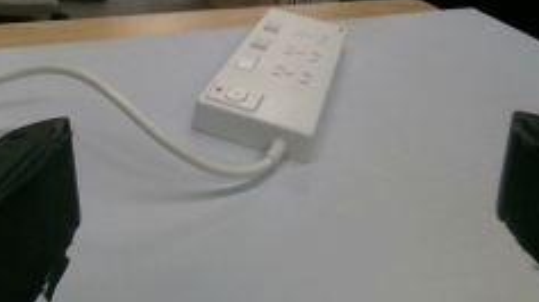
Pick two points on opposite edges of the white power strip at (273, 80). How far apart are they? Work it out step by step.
True size ~ 8.2 cm
Opposite edges: (224, 67), (325, 94)
Size in pixels = sqrt((325 - 224)**2 + (94 - 67)**2) = 105 px
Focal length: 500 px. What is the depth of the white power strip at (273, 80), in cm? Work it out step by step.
Depth = focal length * true size / size in pixels = 500 * 8.2 / 105 = 39.0 cm
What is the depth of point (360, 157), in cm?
36.1
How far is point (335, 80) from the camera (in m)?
0.459
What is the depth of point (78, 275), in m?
0.243
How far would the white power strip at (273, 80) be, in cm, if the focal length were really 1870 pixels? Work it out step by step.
Depth = focal length * true size / size in pixels = 1870 * 8.2 / 105 = 146.0 cm
